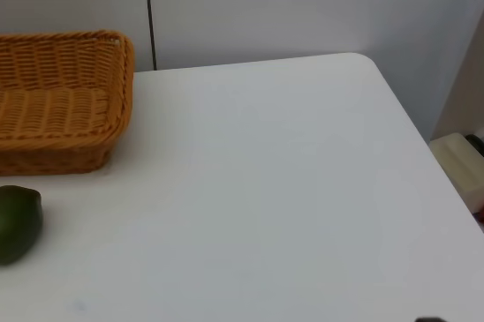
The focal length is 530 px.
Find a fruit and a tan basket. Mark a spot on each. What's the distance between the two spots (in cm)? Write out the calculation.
Fruit: at (3, 222), depth: about 44.4 cm
Tan basket: at (36, 103), depth: about 62.8 cm
Difference across the image: about 14.0 cm
Depth difference = 62.8 - 44.4 = 18.4 cm
Straight-line distance = sqrt(difference across the image^2 + depth difference^2) = sqrt(14.0^2 + 18.4^2) = 23.1 cm
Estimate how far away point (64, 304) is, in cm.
44.1
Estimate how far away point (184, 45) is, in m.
0.687
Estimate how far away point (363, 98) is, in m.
0.628
